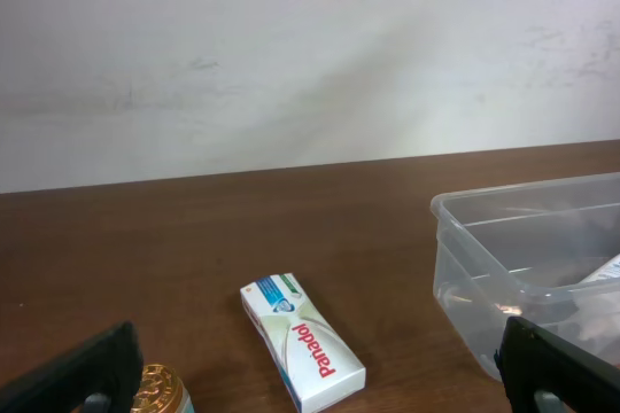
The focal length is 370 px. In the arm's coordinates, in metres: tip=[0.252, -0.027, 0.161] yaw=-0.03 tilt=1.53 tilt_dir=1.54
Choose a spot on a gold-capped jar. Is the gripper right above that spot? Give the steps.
Gold-capped jar: at (160, 389)
Where the gripper would land: below the picture
Gap right in the picture ~ -0.097 m
Gap up in the picture ~ 0.072 m
Picture right, in the arm's axes = (cos(yaw), sin(yaw)) = (cos(-0.03), sin(-0.03)) = (1.000, -0.030)
Picture up, in the arm's axes = (-sin(yaw), cos(yaw)) = (0.030, 1.000)
Move = gap right * picture right + gap up * picture up = -0.097 * (1.000, -0.030) + 0.072 * (0.030, 1.000) = (-0.095, 0.075) m
Target = tip + move = (0.252, -0.027) + (-0.095, 0.075) = (0.157, 0.048) m
Length of the move = sqrt((-0.095)**2 + 0.075**2) = 0.121 m
Lined up (within 0.02 m)? 0.121 >= 0.02, so no
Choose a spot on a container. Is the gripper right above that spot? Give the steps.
Container: at (474, 283)
Where the gripper would land: below the picture
Gap right in the picture ~ 0.113 m
Gap up in the picture ~ 0.149 m
Picture right, in the arm's axes = (cos(yaw), sin(yaw)) = (cos(-0.03), sin(-0.03)) = (1.000, -0.030)
Picture up, in the arm's axes = (-sin(yaw), cos(yaw)) = (0.030, 1.000)
Move = gap right * picture right + gap up * picture up = 0.113 * (1.000, -0.030) + 0.149 * (0.030, 1.000) = (0.117, 0.146) m
Target = tip + move = (0.252, -0.027) + (0.117, 0.146) = (0.369, 0.119) m
Length of the move = sqrt(0.117**2 + 0.146**2) = 0.187 m
Lined up (within 0.02 m)? 0.187 >= 0.02, so no
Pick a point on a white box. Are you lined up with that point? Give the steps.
White box: at (302, 356)
Where the gripper would land: below the picture
Gap right in the picture ~ -0.015 m
Gap up in the picture ~ 0.116 m
Picture right, in the arm's axes = (cos(yaw), sin(yaw)) = (cos(-0.03), sin(-0.03)) = (1.000, -0.030)
Picture up, in the arm's axes = (-sin(yaw), cos(yaw)) = (0.030, 1.000)
Move = gap right * picture right + gap up * picture up = -0.015 * (1.000, -0.030) + 0.116 * (0.030, 1.000) = (-0.012, 0.116) m
Target = tip + move = (0.252, -0.027) + (-0.012, 0.116) = (0.240, 0.089) m
Length of the move = sqrt((-0.012)**2 + 0.116**2) = 0.117 m
Lined up (within 0.02 m)? 0.117 >= 0.02, so no
